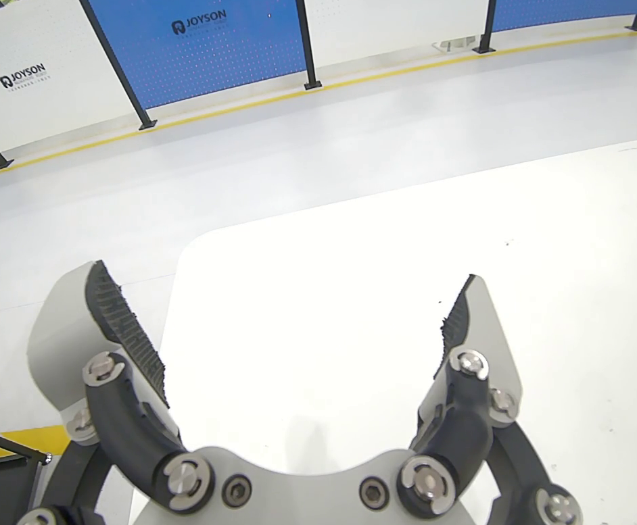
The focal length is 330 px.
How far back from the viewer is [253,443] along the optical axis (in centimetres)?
25.7

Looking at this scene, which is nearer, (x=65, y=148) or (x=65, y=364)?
(x=65, y=364)

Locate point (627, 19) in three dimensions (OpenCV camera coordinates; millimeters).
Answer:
(2765, -2173, 2705)

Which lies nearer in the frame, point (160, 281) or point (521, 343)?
point (521, 343)

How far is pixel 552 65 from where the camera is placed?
239.0cm

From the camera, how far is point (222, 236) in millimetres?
436

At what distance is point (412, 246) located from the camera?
0.373 m

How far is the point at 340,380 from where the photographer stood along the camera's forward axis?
283 mm

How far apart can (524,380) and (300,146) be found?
195.7 centimetres

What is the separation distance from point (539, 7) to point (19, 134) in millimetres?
4411

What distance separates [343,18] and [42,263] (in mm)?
2632

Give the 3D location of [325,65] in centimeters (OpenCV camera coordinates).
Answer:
(5.9, -162.9, 265.4)

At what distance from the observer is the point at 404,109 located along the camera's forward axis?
217.8 centimetres

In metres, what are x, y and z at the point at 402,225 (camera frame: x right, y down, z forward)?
(0.101, -0.045, 0.397)

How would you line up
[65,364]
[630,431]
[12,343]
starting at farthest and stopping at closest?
[12,343] > [630,431] > [65,364]

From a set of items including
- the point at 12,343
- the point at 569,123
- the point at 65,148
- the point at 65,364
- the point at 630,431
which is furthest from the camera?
the point at 65,148

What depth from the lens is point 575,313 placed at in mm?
291

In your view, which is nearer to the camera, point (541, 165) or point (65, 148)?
point (541, 165)

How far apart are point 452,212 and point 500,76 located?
2630mm

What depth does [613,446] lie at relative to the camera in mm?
218

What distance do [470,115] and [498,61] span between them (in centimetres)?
100.1

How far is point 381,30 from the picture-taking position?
255.0 centimetres

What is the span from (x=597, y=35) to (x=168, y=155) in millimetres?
3781
